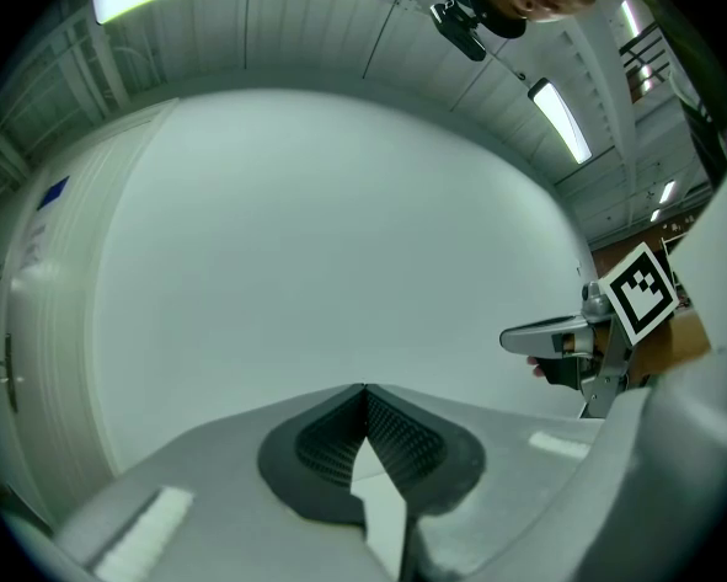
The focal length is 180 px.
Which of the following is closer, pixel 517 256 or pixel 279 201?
pixel 279 201

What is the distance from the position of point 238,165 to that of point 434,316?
65.8cm

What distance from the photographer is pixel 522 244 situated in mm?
751

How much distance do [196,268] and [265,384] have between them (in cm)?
27.6

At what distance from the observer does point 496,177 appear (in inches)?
32.62

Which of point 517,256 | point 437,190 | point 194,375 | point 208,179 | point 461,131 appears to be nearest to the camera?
point 194,375

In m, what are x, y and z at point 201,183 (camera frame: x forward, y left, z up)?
(0.332, 0.403, 0.268)

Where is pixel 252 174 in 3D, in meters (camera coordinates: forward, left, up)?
(0.383, 0.280, 0.298)

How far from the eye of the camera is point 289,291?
0.364 meters

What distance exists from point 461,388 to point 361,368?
12.28 inches

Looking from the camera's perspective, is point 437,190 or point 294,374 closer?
point 294,374

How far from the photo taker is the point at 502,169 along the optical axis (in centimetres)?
91.5

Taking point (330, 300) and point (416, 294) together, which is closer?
point (330, 300)

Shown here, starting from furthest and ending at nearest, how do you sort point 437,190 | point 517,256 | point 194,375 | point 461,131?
point 461,131, point 517,256, point 437,190, point 194,375

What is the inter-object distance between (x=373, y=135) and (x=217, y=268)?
659 mm

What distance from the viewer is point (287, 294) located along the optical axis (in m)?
0.361

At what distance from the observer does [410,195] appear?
1.763 feet

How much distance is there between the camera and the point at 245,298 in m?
0.331

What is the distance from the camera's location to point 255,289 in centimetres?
34.1

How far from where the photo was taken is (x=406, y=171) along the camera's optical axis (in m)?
0.560

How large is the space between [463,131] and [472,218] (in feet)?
2.565

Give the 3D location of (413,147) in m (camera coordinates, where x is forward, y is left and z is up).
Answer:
(0.617, -0.203, 0.573)

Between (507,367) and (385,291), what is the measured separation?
0.535m
